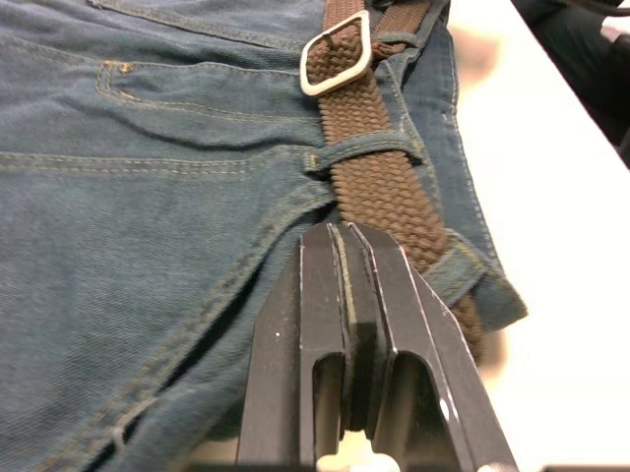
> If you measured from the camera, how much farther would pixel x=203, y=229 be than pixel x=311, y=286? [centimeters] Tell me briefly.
by 9.5 cm
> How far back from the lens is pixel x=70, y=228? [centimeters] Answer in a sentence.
It's about 16.0 cm away.
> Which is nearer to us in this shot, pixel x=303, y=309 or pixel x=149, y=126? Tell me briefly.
Pixel x=303, y=309, by the look of it.
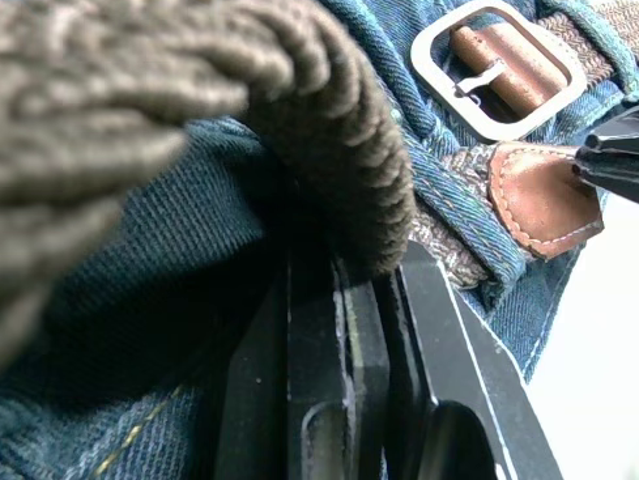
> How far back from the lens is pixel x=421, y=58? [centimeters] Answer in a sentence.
It's about 14.1 cm away.
